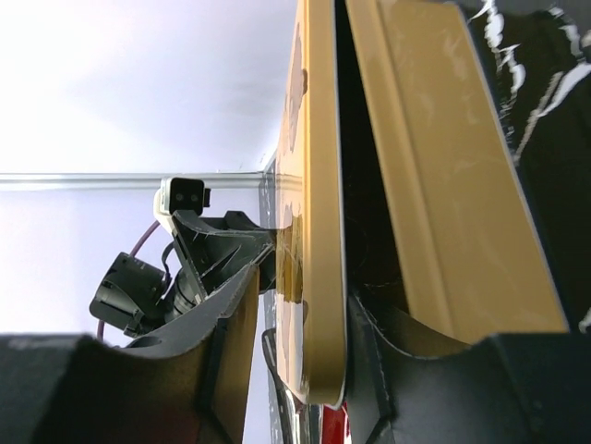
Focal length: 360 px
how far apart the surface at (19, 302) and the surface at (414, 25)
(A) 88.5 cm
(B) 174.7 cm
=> (A)
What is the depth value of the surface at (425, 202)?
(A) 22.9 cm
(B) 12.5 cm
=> (B)
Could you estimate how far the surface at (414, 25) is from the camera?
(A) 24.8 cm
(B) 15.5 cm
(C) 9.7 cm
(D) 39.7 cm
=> (B)
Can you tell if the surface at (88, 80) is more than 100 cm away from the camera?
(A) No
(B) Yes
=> (A)
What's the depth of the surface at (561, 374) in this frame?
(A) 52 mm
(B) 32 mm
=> (B)
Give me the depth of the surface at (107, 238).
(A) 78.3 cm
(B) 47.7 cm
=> (A)
